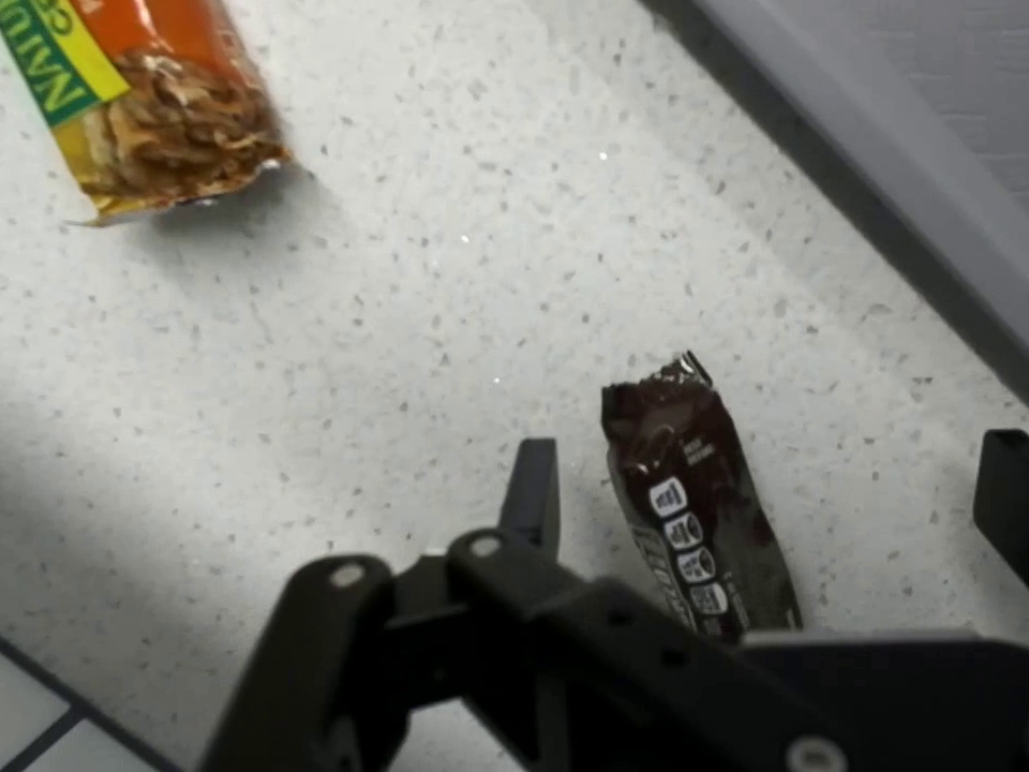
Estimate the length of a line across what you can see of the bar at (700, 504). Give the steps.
True size ≈ 3.0 cm
Endpoints: (630, 531), (753, 485)
Apparent size = √((753 - 630)² + (531 - 485)²) = 131 px
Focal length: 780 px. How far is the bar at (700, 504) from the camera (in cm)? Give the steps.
Depth = focal length · true size / apparent size = 780 · 3.0 / 131 = 17.9 cm
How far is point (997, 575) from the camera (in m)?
0.20
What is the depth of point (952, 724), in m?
0.08
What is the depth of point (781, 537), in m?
0.20
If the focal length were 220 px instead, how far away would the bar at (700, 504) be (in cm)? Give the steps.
Depth = focal length · true size / apparent size = 220 · 3.0 / 131 = 5.0 cm
